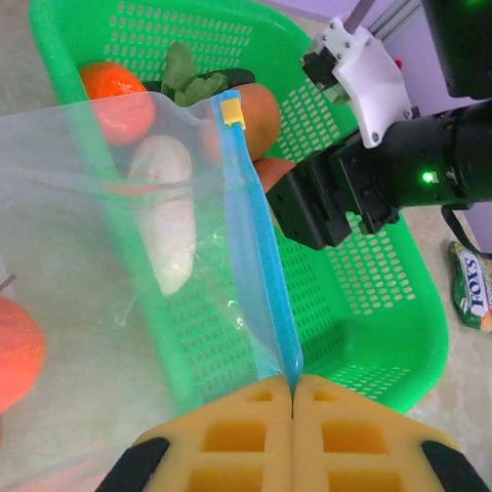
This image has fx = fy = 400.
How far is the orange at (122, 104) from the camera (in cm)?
29.4
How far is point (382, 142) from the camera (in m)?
0.25
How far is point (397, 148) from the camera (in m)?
0.24
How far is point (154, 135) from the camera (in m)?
0.31
